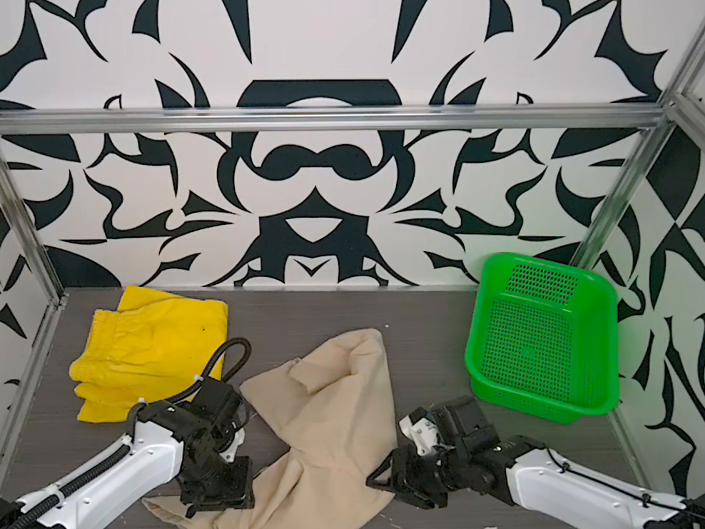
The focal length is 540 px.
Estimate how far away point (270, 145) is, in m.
1.025
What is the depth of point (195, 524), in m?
0.821
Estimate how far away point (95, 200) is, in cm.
109.9
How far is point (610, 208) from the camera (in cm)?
111.0
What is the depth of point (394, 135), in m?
1.005
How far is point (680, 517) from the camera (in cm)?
48.0
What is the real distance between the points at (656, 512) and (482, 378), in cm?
50.2
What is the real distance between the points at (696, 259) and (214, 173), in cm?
86.7
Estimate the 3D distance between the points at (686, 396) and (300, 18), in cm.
89.4
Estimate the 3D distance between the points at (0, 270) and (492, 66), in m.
0.982
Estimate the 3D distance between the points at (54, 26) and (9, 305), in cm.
52.7
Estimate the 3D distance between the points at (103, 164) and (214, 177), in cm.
21.2
